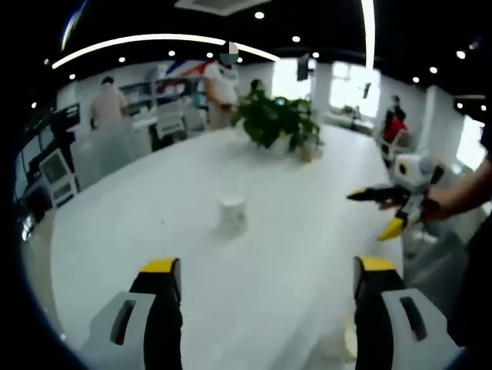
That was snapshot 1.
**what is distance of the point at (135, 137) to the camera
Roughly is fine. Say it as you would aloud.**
seventy centimetres

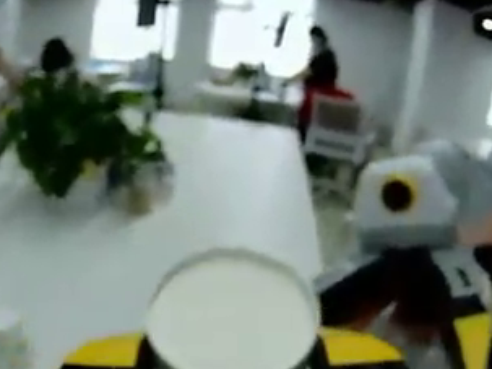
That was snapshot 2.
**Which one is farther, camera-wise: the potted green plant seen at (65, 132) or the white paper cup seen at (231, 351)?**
the potted green plant

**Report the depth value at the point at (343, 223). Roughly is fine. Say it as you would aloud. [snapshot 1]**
thirty-nine centimetres

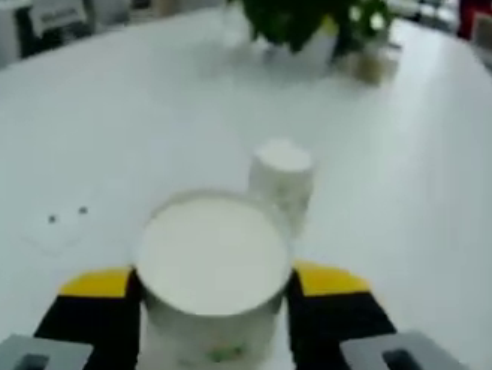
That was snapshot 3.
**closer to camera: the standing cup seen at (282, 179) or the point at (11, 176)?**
the standing cup seen at (282, 179)

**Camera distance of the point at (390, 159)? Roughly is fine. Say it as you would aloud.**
forty-two centimetres

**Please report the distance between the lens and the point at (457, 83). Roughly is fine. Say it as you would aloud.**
seventy-four centimetres

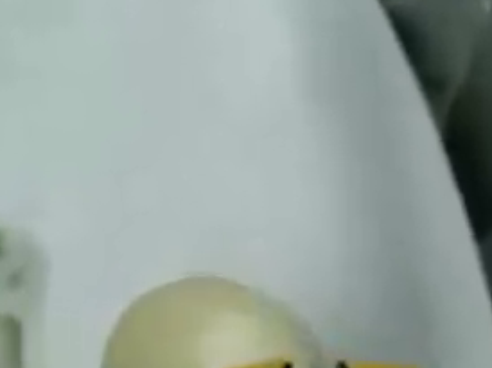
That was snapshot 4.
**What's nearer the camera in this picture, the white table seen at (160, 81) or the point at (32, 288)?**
the point at (32, 288)

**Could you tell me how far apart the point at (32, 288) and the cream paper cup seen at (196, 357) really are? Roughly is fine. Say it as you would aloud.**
sixteen centimetres

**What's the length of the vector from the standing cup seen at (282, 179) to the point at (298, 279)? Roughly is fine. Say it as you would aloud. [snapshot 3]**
sixteen centimetres

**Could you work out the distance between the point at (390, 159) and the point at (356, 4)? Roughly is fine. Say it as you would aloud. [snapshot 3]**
thirty-five centimetres

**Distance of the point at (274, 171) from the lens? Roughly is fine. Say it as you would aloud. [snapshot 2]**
one hundred twenty-one centimetres

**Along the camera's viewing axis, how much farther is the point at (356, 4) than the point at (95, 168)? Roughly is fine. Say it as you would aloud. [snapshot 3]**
nineteen centimetres

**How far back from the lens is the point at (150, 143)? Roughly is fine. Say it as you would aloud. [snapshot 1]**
two hundred eleven centimetres

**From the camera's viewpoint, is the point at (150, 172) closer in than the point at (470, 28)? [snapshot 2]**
yes

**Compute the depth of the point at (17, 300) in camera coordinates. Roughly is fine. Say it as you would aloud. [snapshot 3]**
twenty-one centimetres

